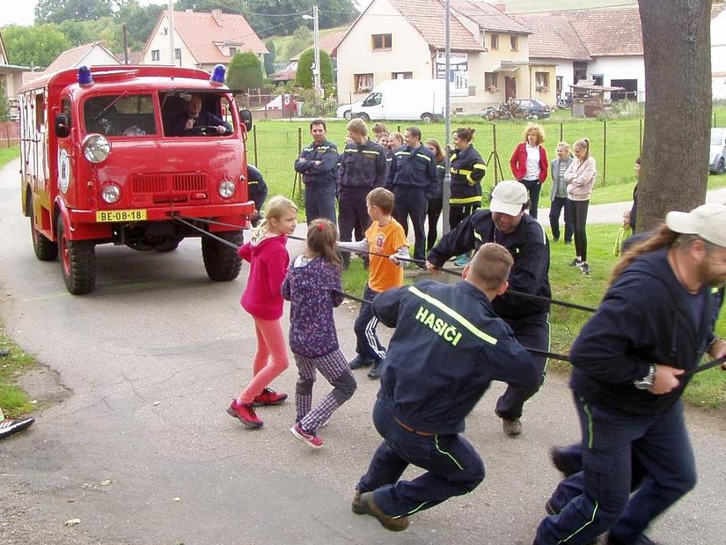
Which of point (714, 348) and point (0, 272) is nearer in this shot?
point (714, 348)

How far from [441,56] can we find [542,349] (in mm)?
52553

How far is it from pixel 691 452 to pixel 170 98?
8410 mm

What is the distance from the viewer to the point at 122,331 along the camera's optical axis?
9.25 metres

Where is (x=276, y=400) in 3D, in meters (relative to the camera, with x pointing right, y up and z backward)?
(-0.65, -0.96, -6.86)

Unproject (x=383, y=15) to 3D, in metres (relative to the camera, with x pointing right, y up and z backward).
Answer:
(1.34, 17.08, -60.68)

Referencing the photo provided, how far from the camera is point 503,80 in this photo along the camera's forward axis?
6189 centimetres

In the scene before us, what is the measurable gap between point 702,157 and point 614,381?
534 cm

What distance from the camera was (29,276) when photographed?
40.2 feet

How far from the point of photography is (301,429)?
19.4 feet

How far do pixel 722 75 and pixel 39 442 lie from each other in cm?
6662

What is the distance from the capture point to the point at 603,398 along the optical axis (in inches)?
154

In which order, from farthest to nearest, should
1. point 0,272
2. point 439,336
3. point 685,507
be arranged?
point 0,272 > point 685,507 > point 439,336

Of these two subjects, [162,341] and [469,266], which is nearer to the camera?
[469,266]

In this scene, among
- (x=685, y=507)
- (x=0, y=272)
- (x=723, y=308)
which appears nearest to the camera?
(x=685, y=507)

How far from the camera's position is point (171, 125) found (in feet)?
36.4

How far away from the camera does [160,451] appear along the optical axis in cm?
602

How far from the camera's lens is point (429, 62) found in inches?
2302

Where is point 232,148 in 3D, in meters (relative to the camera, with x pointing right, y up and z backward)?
(-1.56, 1.49, -10.95)

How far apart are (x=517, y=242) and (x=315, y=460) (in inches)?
73.7

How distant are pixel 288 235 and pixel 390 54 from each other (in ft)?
185

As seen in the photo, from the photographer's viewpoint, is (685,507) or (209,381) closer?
(685,507)

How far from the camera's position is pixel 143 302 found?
1054cm
